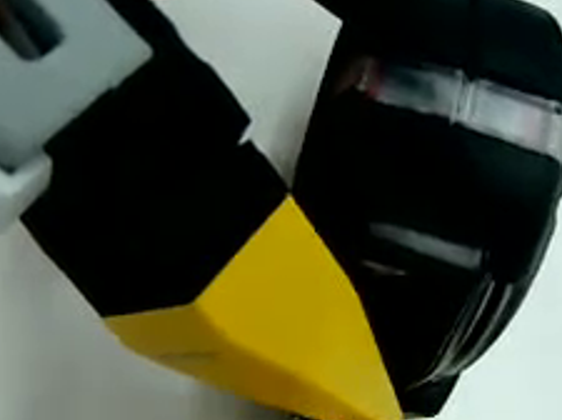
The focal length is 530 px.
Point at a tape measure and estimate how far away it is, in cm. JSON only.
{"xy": [448, 181], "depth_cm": 7.4}
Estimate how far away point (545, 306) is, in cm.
14.8
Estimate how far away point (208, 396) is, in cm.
13.2
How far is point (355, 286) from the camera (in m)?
0.080
